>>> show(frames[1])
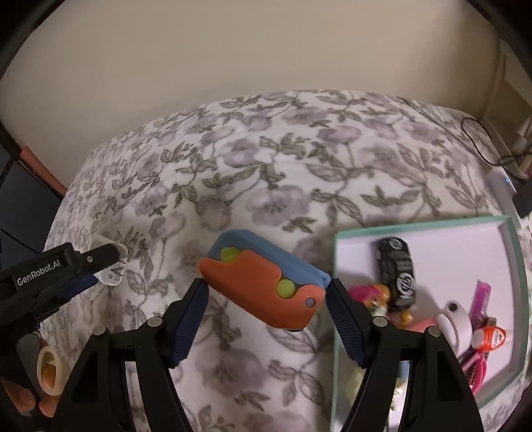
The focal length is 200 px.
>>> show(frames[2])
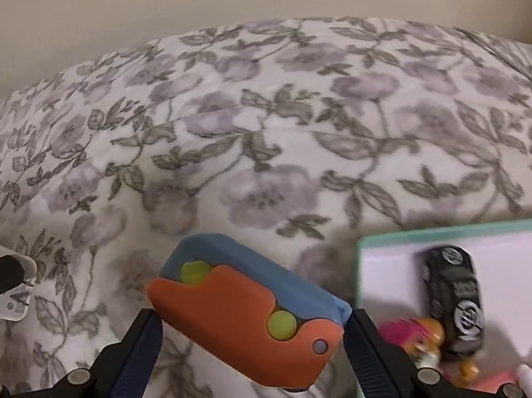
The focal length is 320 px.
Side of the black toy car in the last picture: right.
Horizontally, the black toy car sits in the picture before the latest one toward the right.
